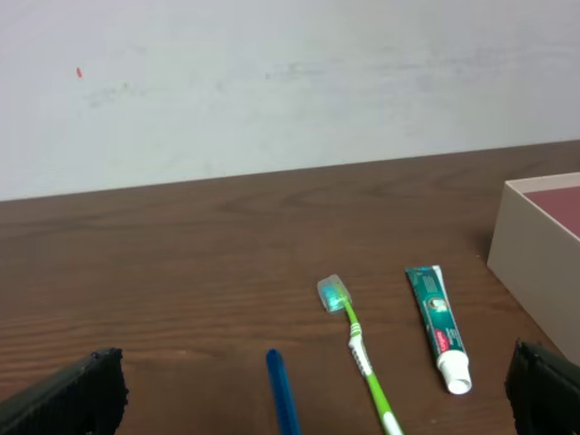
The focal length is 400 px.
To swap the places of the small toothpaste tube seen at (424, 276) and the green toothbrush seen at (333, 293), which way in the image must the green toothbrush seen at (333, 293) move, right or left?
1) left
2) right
2)
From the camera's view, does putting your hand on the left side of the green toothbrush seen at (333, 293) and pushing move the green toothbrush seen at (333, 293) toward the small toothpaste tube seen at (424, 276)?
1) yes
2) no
1)
